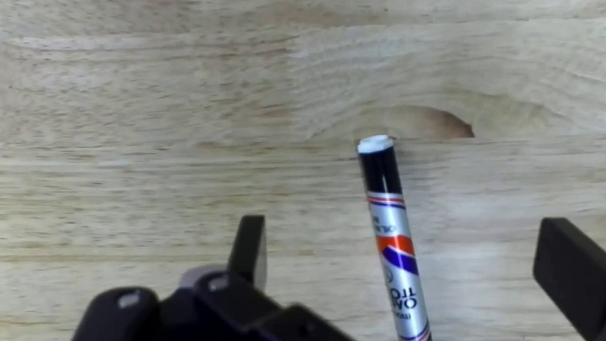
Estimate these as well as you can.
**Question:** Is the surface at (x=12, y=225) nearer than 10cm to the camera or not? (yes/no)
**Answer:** no

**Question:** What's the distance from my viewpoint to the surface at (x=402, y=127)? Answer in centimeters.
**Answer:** around 23.0cm

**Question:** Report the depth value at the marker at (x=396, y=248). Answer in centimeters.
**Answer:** around 22.9cm

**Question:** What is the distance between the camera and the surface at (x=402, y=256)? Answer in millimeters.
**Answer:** around 229mm

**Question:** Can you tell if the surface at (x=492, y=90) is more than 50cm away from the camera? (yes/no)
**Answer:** no

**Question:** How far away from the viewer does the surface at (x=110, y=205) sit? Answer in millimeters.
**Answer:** around 247mm

